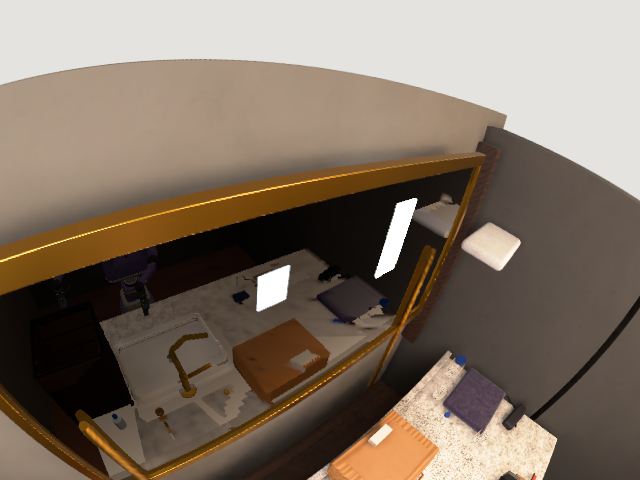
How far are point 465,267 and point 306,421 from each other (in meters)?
1.56

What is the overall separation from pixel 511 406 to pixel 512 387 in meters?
0.15

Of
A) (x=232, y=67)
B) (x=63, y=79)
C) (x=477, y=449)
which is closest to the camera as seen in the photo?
(x=63, y=79)

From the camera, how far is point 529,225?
1.50m

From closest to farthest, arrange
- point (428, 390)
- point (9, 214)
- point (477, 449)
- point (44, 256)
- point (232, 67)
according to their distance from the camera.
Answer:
1. point (44, 256)
2. point (9, 214)
3. point (232, 67)
4. point (477, 449)
5. point (428, 390)

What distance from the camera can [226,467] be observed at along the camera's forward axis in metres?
1.51

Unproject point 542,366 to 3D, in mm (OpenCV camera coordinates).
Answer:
(1484, 843, 1568)

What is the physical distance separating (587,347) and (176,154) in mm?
2220

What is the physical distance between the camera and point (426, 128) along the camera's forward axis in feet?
3.57

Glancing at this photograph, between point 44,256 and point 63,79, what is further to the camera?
point 63,79

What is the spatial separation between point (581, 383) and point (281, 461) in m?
2.26

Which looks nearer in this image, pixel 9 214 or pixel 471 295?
pixel 9 214

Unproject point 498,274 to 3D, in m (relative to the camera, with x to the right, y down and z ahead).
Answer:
(1.129, 0.218, 1.725)

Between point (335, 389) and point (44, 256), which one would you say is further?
point (335, 389)

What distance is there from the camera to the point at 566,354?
4.679ft

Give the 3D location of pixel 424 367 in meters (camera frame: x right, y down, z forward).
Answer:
(0.887, 1.082, 2.371)

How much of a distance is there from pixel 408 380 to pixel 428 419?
3.051 ft

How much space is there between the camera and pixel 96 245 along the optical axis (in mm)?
335

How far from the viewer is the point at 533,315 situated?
1582 millimetres

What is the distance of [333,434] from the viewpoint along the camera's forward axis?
2.26m

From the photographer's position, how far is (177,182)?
561 millimetres

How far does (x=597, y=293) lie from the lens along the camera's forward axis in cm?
123.6

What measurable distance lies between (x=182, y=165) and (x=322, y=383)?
1004mm
